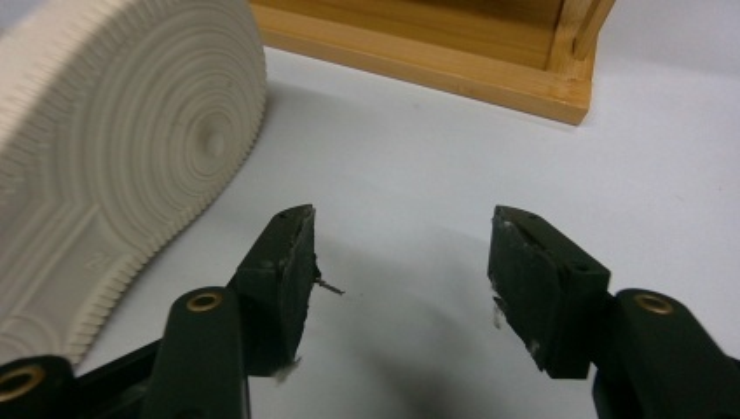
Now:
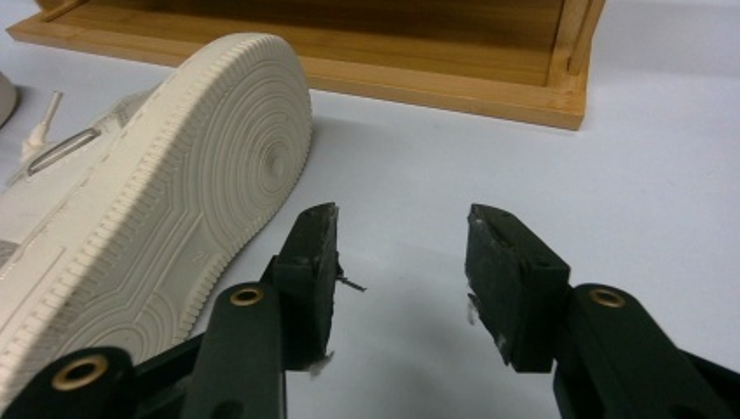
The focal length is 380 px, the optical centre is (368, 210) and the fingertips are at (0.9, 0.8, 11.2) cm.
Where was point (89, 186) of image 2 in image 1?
out of view
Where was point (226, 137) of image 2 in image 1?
[132, 102]
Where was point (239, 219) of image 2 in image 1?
[159, 209]
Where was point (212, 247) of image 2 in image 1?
[116, 247]
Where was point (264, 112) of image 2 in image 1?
[195, 72]
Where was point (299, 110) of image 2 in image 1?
[248, 74]
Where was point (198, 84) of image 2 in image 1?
[81, 22]
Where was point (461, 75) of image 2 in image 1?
[450, 48]
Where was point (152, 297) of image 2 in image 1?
[12, 322]
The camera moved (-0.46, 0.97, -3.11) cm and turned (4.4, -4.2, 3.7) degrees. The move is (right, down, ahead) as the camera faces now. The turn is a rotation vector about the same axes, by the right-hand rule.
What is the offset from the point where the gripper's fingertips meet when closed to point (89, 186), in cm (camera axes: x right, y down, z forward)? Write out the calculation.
Match in image 1: out of view, so can't triangulate
Depth by eye ≈ 10.9 cm
Right of the camera = (x − centre x) × depth / focal length = (89 − 368) × 10.9 / 380 = -8.0 cm
Down from the camera = (y − centre y) × depth / focal length = (186 − 210) × 10.9 / 380 = -0.7 cm
Offset = (right, down, depth) − fingertips = (-8.0, -0.7, 10.9) − (0.9, 0.8, 11.2) = (-8.9, -1.5, -0.3) cm
Between the fingers? no
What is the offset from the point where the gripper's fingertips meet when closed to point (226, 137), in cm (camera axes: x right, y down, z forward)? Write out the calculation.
Match in image 1: (132, 102)
Lens distortion: small
Without the rotation = (132, 102) rotated by (-4.4, 4.2, -3.7) degrees = (167, 150)
Parallax in x = 167 − 226 = -59 px
Pixels from centre = 167 − 368 = -201 px
Depth = (focal length × move right − pixels from centre × move ahead) / parallax = (380 × (-0.46) − (-201) × (-3.11)) / (-59) = (-174.8 − 625.11) / (-59) = -799.91 / (-59) = 13.6 cm
Right of the camera = (x − centre x) × depth / focal length = (226 − 368) × 13.6 / 380 = -5.1 cm
Down from the camera = (y − centre y) × depth / focal length = (137 − 210) × 13.6 / 380 = -2.6 cm
Offset = (right, down, depth) − fingertips = (-5.1, -2.6, 13.6) − (0.9, 0.8, 11.2) = (-6.0, -3.4, 2.4) cm
Between the fingers? no
